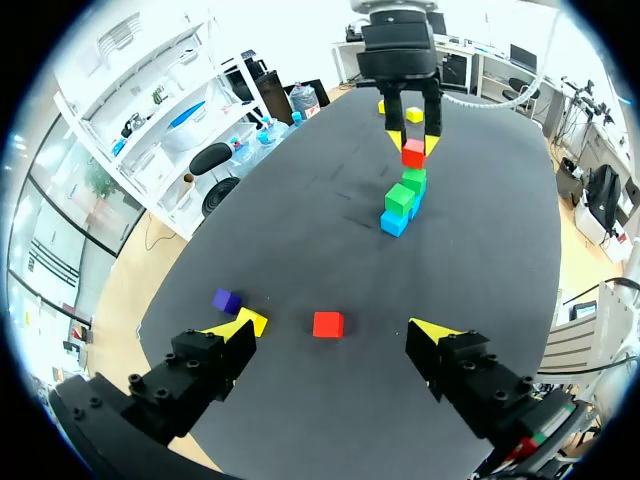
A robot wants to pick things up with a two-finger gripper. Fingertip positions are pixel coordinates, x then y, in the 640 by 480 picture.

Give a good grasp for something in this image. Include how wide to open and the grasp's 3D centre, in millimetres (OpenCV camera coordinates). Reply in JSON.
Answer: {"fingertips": [[219, 311], [243, 297]], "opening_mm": 52, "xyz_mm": [-157, 96, 297]}

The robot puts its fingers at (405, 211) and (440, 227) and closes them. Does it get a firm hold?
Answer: No

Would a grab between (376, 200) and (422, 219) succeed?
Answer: Yes

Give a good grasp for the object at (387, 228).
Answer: [[381, 203], [414, 220]]

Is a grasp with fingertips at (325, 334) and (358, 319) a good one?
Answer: No

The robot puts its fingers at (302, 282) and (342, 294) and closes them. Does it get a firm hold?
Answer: No

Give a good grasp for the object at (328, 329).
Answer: [[310, 326], [351, 326]]

